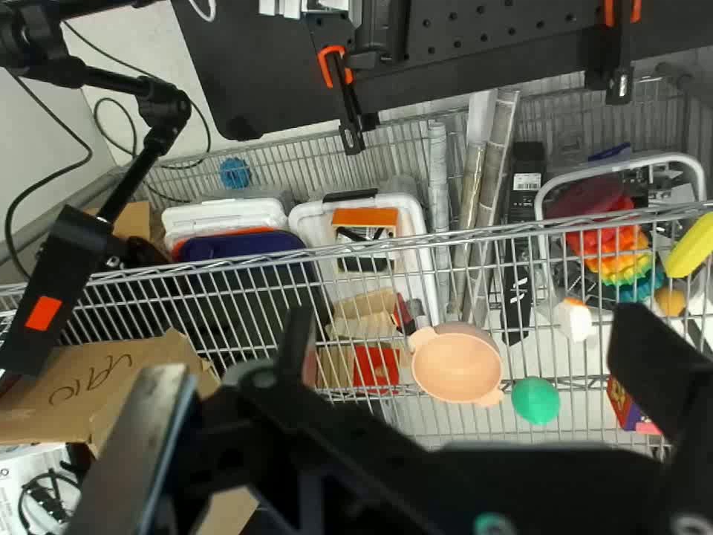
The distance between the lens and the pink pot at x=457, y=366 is 715 millimeters.
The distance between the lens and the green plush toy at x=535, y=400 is 746 millimeters.
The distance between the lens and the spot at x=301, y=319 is 149 millimeters.
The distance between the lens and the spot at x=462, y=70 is 560 millimeters.
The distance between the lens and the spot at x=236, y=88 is 616 millimeters.
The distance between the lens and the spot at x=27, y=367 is 674 millimeters.
